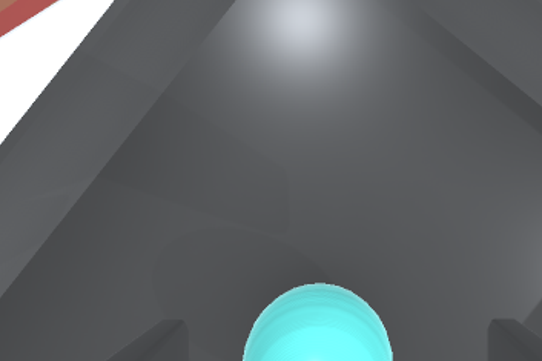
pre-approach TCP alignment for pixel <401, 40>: Right: 0.8 inches / up: 2.9 inches.
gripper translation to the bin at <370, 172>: Right: 0.4 inches / up: 1.3 inches / forward: 1.9 inches.
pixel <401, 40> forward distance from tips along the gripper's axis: 1.9 inches.
